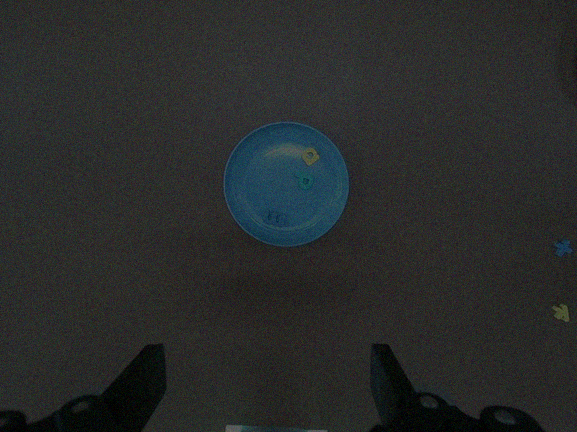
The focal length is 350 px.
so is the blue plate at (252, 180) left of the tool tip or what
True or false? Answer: true
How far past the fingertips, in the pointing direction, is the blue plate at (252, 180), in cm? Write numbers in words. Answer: forty-one centimetres
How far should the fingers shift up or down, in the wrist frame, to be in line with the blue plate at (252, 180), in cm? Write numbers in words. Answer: nine centimetres up
